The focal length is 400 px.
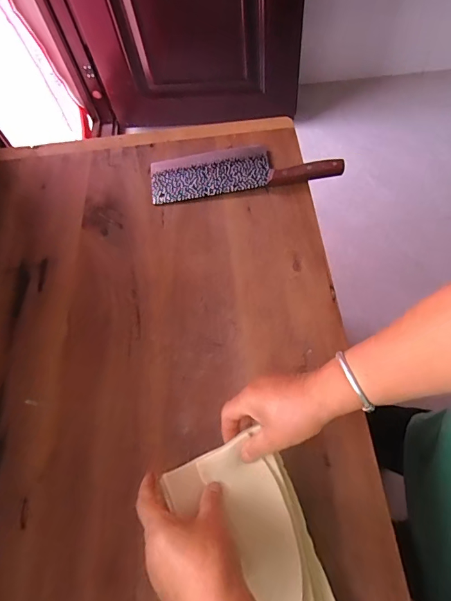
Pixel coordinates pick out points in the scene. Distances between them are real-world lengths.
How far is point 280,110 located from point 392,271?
803 millimetres

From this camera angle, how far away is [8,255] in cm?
61.0

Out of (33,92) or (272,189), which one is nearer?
(272,189)

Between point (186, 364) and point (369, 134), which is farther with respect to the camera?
point (369, 134)

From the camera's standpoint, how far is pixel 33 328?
0.559 metres

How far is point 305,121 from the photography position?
1.619m

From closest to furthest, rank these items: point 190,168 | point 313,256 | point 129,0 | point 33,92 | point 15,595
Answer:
point 15,595 → point 313,256 → point 190,168 → point 129,0 → point 33,92

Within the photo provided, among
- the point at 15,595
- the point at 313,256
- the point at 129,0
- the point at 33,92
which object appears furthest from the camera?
the point at 33,92

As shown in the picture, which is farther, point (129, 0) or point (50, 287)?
point (129, 0)

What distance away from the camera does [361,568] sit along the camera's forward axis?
1.387 ft

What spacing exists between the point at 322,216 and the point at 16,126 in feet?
3.959

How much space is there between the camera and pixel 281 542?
0.411m

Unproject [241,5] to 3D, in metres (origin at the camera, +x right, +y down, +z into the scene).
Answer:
(0.051, -0.983, 1.225)

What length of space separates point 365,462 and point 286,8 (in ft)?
4.702

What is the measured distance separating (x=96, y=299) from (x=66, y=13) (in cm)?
128.1

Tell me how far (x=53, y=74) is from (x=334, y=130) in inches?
45.32

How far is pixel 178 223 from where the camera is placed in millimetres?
610

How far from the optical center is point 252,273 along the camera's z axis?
563 mm

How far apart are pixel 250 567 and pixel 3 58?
1609mm

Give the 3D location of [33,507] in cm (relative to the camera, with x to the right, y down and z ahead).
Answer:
(-20.2, 21.5, 47.7)

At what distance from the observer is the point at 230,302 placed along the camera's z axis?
0.547 metres

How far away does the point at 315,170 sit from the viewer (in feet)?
1.983

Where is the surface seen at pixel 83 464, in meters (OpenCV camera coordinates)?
(-0.156, 0.178, 0.490)
